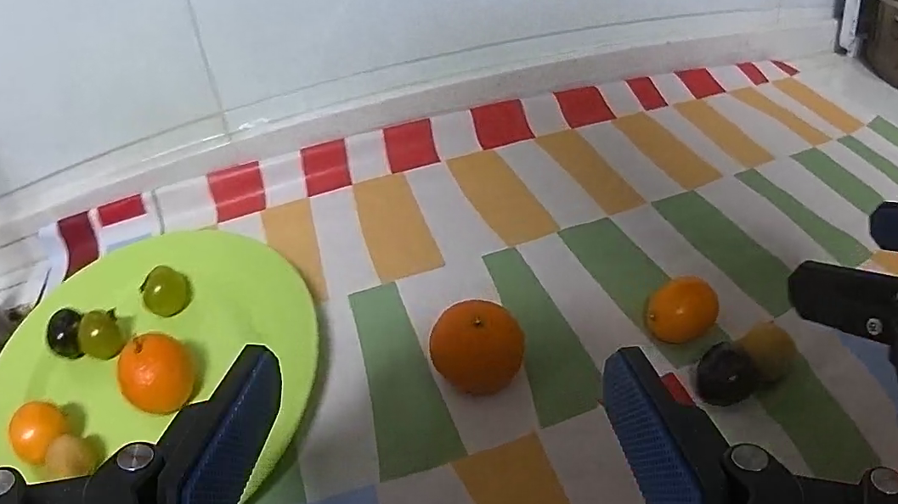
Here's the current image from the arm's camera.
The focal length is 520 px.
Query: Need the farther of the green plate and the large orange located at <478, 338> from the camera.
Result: green plate
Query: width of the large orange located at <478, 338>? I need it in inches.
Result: 1.6
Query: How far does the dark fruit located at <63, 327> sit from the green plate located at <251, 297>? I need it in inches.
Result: 4.7
